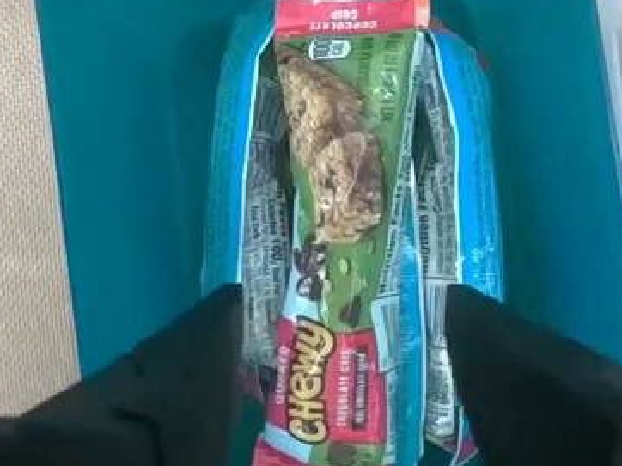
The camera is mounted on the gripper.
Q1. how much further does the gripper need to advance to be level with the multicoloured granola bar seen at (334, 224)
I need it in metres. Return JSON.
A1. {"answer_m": 0.042}

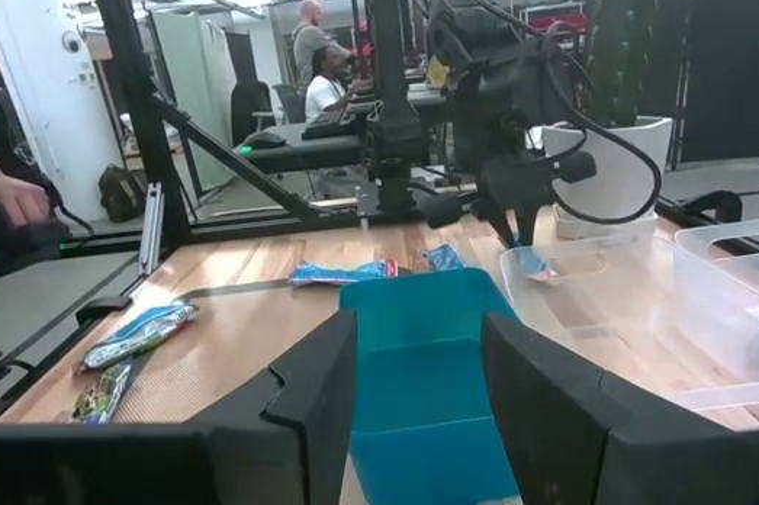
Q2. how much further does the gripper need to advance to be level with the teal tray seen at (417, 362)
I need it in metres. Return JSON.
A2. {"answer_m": 0.248}

